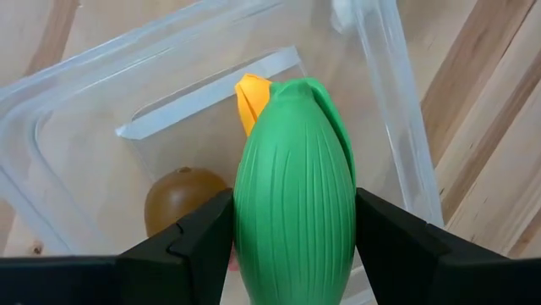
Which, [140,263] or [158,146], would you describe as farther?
[158,146]

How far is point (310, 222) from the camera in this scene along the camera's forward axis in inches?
3.39

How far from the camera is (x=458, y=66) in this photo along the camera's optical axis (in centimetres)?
20.4

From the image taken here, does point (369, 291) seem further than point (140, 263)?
Yes

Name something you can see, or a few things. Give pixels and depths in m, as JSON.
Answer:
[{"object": "brown kiwi", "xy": [179, 196], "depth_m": 0.141}, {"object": "green ribbed corn cob", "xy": [295, 213], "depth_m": 0.086}]

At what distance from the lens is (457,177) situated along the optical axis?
0.233 metres

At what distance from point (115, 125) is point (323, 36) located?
0.144 metres

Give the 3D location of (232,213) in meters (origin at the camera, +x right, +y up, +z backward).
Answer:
(-0.014, -0.020, -0.094)

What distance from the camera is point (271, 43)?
0.173m

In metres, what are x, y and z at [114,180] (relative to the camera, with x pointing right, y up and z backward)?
(-0.103, -0.017, -0.178)

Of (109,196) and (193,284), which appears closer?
(193,284)

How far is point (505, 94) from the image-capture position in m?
0.219

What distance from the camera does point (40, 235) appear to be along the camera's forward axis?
17.9 cm

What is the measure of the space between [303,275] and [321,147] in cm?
4.2

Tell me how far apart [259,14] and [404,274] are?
0.515 ft

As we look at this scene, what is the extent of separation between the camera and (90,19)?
0.151 m

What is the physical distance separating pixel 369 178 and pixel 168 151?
0.151 metres

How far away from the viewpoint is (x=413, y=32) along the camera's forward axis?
19.0 centimetres
